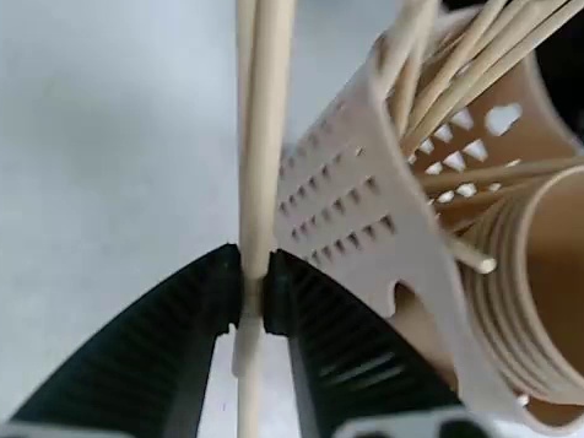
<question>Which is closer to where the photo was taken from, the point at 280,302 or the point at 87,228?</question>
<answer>point at 280,302</answer>
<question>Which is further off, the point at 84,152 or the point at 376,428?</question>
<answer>point at 84,152</answer>
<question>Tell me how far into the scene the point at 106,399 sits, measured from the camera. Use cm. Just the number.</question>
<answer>8.8</answer>
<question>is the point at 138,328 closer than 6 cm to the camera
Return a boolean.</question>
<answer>False</answer>
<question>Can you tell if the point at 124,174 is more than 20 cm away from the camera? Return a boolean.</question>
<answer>True</answer>
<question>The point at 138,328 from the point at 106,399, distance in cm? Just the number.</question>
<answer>2.0</answer>
